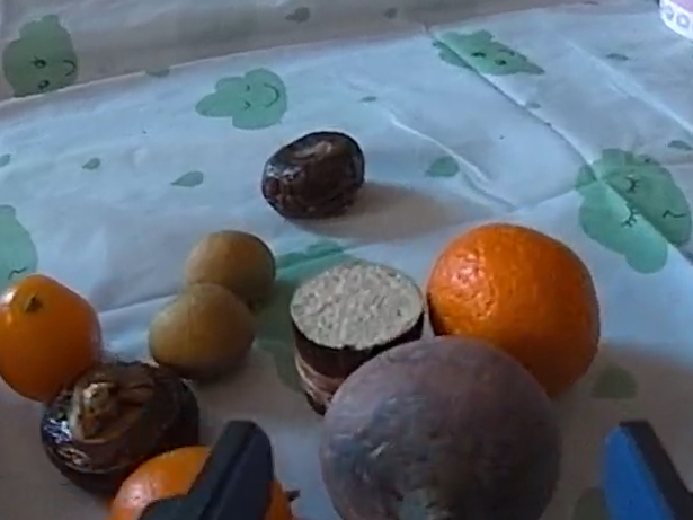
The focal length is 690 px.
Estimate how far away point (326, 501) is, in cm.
15.5
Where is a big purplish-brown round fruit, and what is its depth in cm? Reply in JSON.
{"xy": [442, 448], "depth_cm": 12.2}
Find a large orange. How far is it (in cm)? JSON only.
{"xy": [515, 307], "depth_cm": 15.8}
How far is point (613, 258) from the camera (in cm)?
22.4
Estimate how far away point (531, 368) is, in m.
0.161
